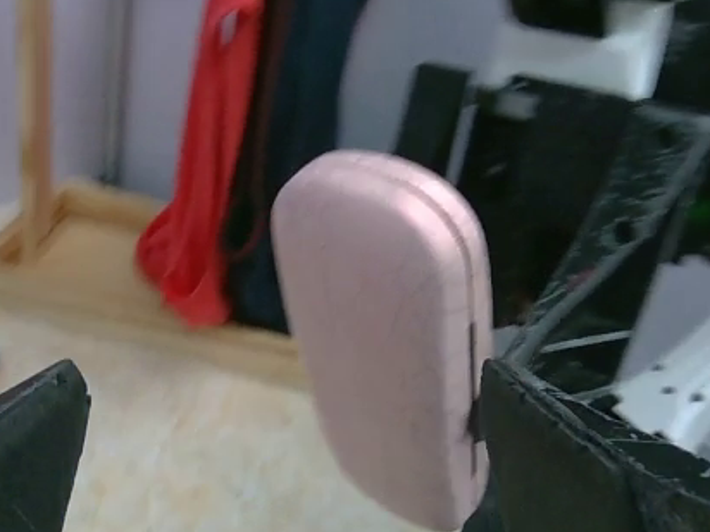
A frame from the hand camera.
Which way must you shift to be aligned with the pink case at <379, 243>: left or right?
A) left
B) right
B
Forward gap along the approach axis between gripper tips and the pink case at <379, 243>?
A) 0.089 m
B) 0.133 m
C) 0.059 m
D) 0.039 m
D
